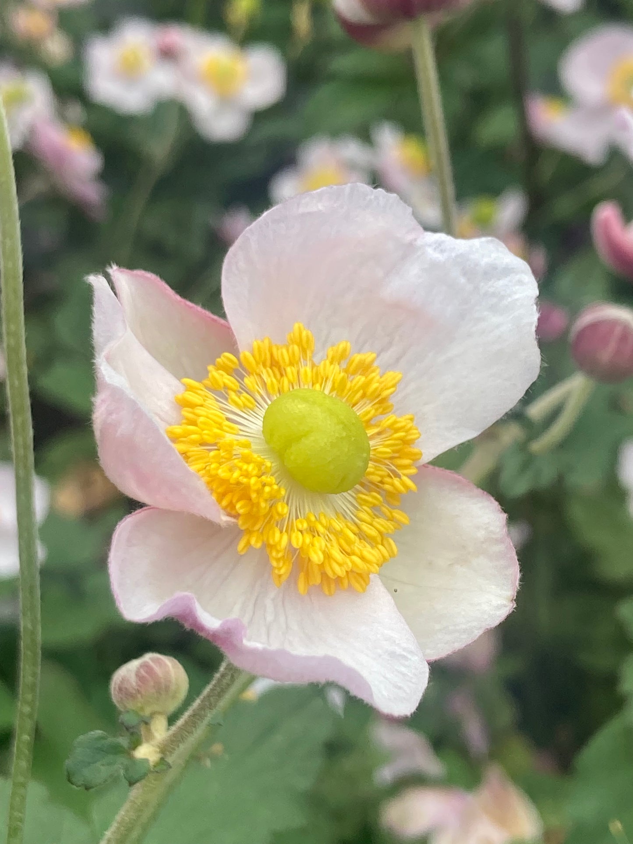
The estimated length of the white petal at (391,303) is 3.0 centimetres.
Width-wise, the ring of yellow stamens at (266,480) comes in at 2.5 centimetres.
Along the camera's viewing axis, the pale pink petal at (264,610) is 11.1 centimetres out.
